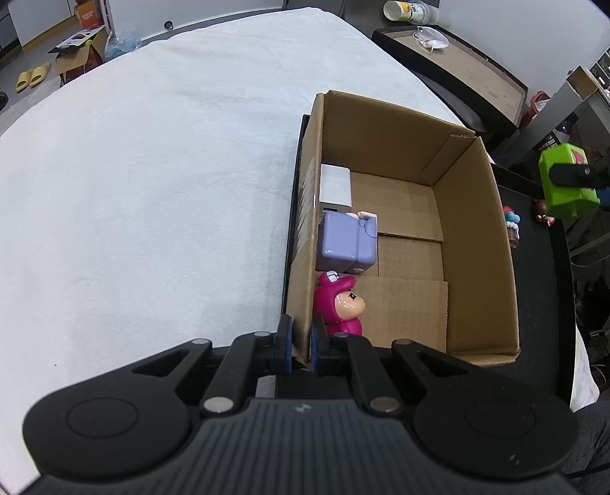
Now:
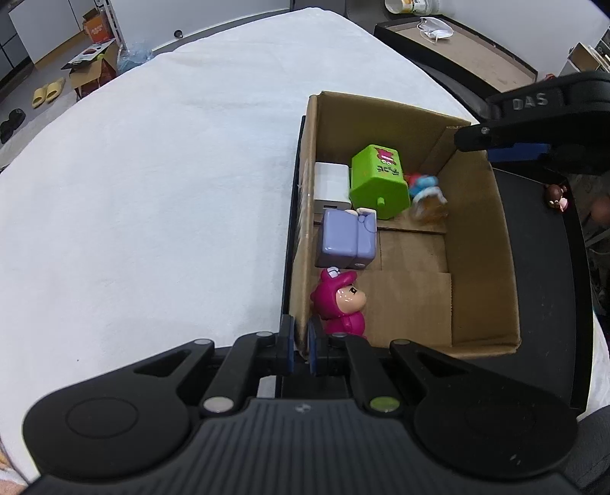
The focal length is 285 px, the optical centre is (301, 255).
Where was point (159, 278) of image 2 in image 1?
[144, 278]
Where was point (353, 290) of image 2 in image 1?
[353, 296]
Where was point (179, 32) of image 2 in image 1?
[170, 24]
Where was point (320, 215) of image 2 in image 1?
[321, 217]
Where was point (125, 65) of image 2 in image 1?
[112, 53]
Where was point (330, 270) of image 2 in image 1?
[329, 274]
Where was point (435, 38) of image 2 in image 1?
[431, 48]
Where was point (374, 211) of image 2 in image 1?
[375, 216]
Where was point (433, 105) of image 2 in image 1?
[429, 114]
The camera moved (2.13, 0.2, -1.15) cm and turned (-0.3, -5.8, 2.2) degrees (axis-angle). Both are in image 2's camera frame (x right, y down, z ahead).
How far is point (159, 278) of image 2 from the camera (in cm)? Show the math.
Match in image 1: (144, 278)
Lens distortion: too large to triangulate
Estimated depth ≈ 24.0 cm
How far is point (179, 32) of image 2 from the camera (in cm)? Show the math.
Match in image 1: (170, 24)
Lens distortion: too large to triangulate
Estimated depth ≈ 92.9 cm
